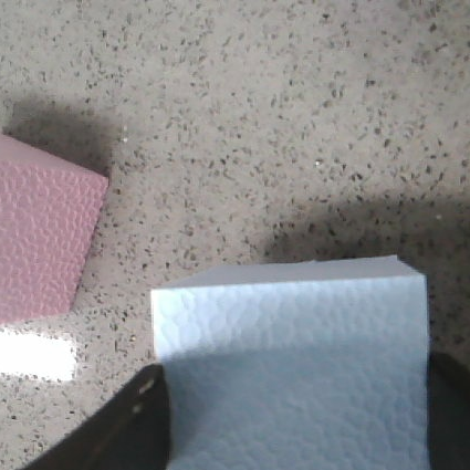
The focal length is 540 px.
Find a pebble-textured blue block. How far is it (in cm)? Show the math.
Location: (296, 362)
Endpoints: (172, 407), (426, 392)
Size in the image = √((426 - 172)² + (407 - 392)²) = 254 px
Actual size ≈ 5.0 cm
Depth = focal length × actual size / size in the image = 540 × 5.0 / 254 = 10.6 cm
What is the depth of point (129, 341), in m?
0.220
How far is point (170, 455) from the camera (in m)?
0.110
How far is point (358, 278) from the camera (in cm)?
10.6
